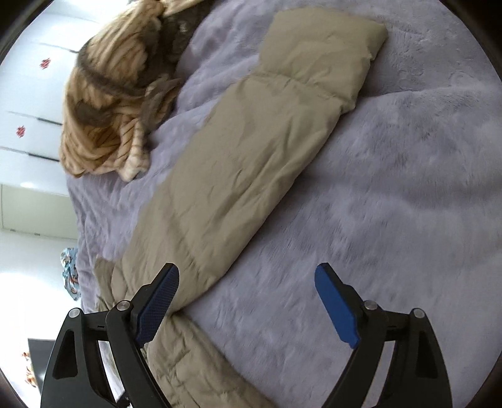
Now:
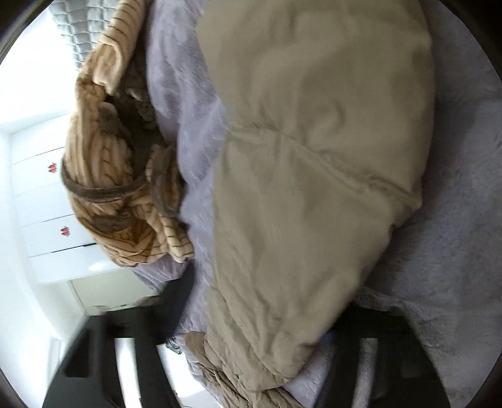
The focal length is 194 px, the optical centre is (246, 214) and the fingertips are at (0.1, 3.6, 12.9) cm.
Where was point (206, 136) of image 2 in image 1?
[225, 76]
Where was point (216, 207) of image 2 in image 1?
[210, 116]
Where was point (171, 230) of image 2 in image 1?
[140, 141]
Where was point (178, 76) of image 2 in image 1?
[232, 32]
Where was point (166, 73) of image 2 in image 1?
[224, 26]
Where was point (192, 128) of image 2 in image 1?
[213, 69]
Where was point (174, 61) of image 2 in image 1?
[239, 21]
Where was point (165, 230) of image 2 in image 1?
[134, 140]
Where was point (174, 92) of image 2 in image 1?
[217, 40]
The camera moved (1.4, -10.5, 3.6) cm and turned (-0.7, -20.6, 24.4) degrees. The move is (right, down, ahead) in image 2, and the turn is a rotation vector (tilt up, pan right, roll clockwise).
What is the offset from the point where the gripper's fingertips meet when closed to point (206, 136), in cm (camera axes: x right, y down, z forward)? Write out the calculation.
In image 1: (225, 76)
Lens distortion: too large to triangulate
Depth ≈ 19.4 cm
Right of the camera ≈ -4.2 cm
Down from the camera ≈ -8.4 cm
Offset = (right, down, depth) − fingertips = (-4.2, -8.4, 19.4) − (0.1, 3.6, 12.9) = (-4.3, -12.0, 6.5) cm
Would the fingertips close on that exact spot? no
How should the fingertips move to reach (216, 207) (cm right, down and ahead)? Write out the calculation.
In image 1: (210, 116)
Lens distortion: too large to triangulate
Depth ≈ 15.7 cm
Right of the camera = (x − centre x) × depth / focal length = (216 − 246) × 15.7 / 194 = -2.4 cm
Down from the camera = (y − centre y) × depth / focal length = (207 − 214) × 15.7 / 194 = -0.6 cm
Offset = (right, down, depth) − fingertips = (-2.4, -0.6, 15.7) − (0.1, 3.6, 12.9) = (-2.5, -4.2, 2.8) cm
Would the fingertips close on that exact spot? no
